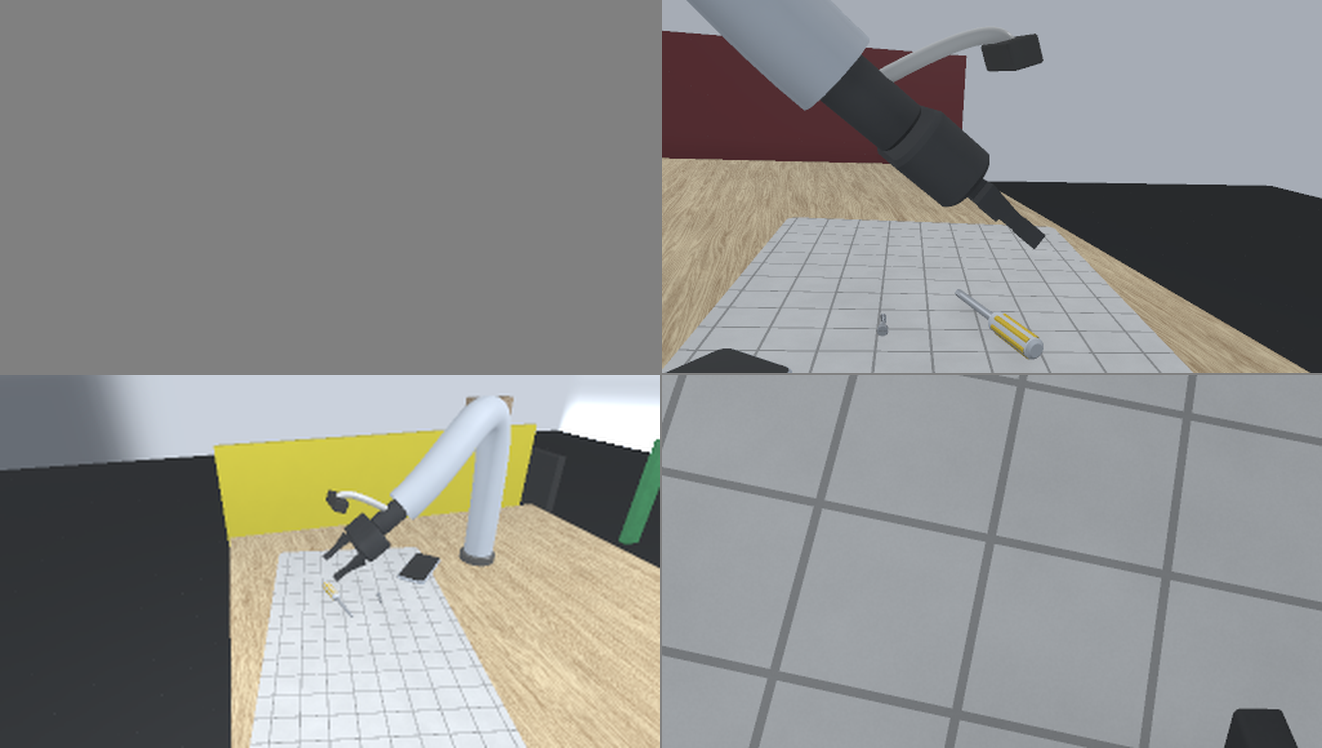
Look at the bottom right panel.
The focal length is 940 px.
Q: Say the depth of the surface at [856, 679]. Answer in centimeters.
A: 22.6 centimeters.
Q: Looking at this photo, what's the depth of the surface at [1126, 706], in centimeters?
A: 23.0 centimeters.
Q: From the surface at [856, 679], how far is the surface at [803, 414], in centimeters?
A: 7.2 centimeters.
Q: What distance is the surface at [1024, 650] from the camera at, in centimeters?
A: 23.1 centimeters.
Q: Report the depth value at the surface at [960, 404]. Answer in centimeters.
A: 24.9 centimeters.
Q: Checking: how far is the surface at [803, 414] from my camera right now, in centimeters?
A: 24.4 centimeters.
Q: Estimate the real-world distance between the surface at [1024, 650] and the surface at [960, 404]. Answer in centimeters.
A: 6.7 centimeters.
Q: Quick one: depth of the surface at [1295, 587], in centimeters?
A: 24.1 centimeters.
